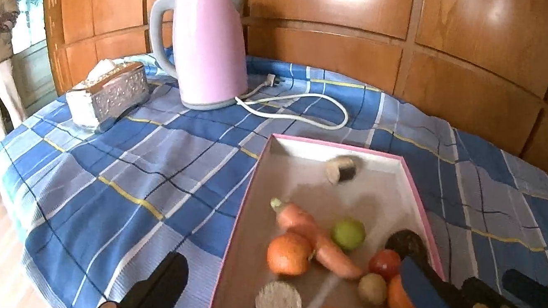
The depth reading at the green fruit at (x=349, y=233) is 22.1 cm.
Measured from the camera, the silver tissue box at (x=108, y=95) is 38.3 cm away.
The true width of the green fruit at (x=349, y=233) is 3.1 cm.
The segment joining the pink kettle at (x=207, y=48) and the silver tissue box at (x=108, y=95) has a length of 22.3 cm.
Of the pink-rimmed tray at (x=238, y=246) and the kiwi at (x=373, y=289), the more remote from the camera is the pink-rimmed tray.
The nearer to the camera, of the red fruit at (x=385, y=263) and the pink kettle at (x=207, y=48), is the red fruit.
